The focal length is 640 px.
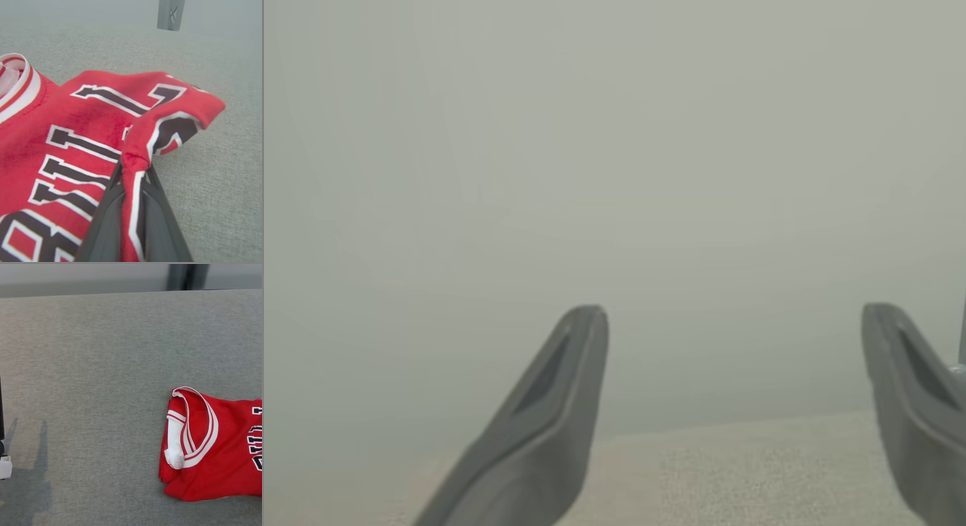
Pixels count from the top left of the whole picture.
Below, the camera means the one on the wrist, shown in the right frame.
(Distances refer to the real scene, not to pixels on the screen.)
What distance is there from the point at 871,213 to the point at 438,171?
1.374ft

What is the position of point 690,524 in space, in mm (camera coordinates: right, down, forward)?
(38, 132, 317)

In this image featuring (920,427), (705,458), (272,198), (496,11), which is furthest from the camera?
(272,198)

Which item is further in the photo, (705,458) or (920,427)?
(705,458)

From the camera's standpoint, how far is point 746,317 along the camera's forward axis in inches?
26.08

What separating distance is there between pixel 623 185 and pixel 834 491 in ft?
1.23

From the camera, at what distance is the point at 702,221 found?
24.92 inches

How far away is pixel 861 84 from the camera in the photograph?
58.8 centimetres

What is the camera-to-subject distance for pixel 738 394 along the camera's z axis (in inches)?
27.21

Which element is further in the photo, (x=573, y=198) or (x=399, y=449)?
(x=399, y=449)

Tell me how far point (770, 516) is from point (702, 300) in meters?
0.36

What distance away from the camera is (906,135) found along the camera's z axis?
60.1cm

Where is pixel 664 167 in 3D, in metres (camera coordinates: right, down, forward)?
(0.049, -0.090, 0.619)

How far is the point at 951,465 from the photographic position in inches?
2.74

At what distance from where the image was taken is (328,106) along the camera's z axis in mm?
610

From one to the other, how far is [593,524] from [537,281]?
35.0cm

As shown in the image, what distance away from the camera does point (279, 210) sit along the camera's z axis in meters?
0.64
